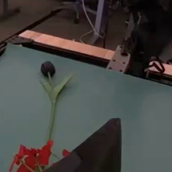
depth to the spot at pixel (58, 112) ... 566 mm.
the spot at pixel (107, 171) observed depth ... 75 mm.
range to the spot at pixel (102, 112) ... 579 mm.
